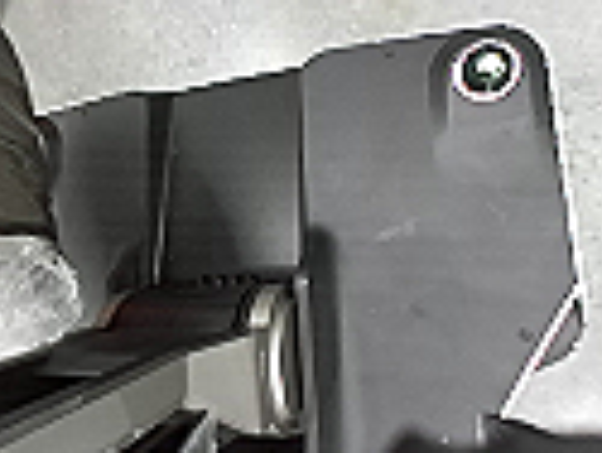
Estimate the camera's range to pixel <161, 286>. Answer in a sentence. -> The depth is 39.7 cm.
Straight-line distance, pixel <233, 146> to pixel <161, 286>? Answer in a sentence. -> It's about 17.9 cm.
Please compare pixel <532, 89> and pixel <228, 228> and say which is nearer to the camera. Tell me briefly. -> Pixel <532, 89>, by the look of it.
